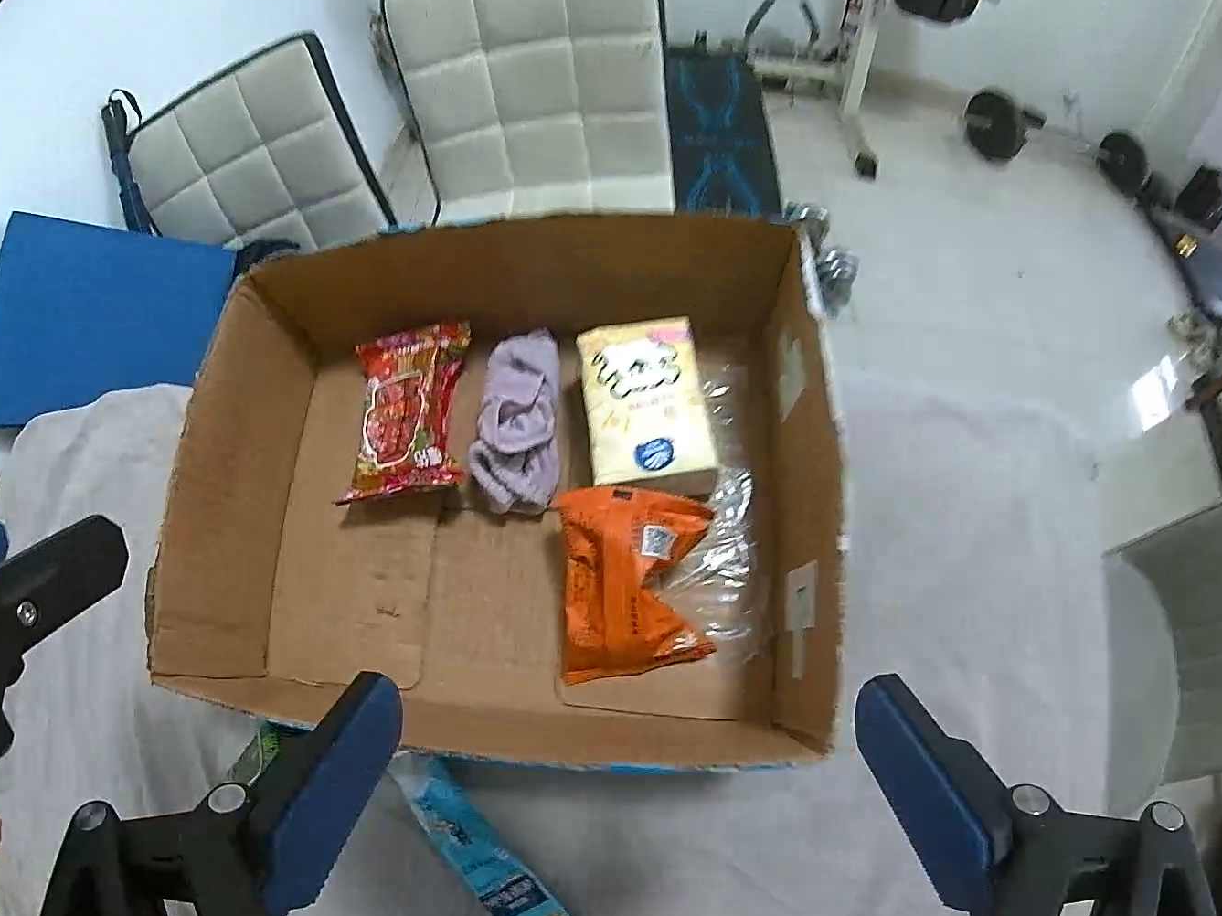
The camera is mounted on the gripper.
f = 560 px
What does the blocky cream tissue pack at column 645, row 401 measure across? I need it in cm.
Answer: 6.6
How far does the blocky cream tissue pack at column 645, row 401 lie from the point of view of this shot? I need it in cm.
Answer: 30.6
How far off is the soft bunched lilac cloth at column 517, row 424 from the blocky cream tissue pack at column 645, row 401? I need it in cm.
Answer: 7.5
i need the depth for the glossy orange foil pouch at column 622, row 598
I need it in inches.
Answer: 11.1
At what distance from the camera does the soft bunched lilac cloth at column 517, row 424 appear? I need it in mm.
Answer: 318
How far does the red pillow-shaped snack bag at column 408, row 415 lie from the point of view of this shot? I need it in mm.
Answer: 333
